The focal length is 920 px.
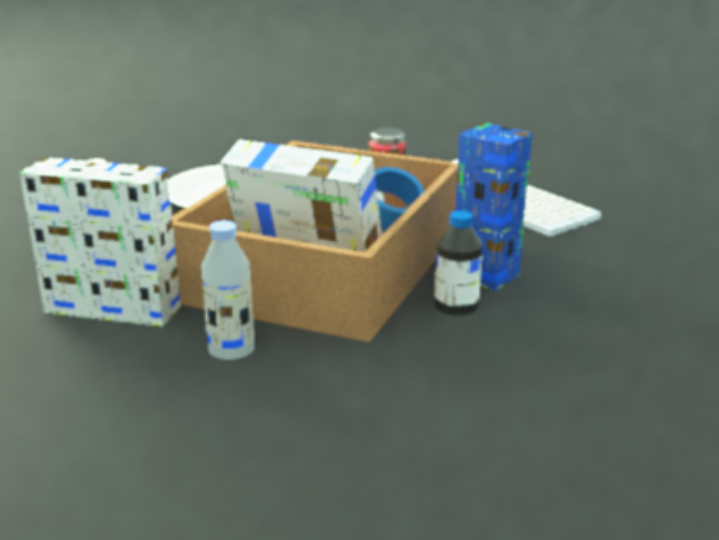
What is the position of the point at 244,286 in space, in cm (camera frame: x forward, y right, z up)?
(111.9, -14.1, -2.1)

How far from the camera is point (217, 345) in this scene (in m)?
1.15

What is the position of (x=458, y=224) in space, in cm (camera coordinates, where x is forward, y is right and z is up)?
(121.7, 13.2, 6.1)

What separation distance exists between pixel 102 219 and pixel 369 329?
0.37 m

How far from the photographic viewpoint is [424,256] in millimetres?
1365

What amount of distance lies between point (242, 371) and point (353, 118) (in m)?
1.13

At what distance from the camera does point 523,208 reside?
1323 mm

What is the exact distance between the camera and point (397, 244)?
1234mm

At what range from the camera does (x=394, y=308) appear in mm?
1266

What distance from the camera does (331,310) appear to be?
1.19 meters

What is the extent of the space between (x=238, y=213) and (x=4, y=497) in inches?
21.77

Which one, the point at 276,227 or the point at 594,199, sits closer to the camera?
the point at 276,227

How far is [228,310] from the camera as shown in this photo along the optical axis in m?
1.12

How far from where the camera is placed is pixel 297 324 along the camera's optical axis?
1.22 metres

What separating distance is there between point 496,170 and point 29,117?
1310 mm
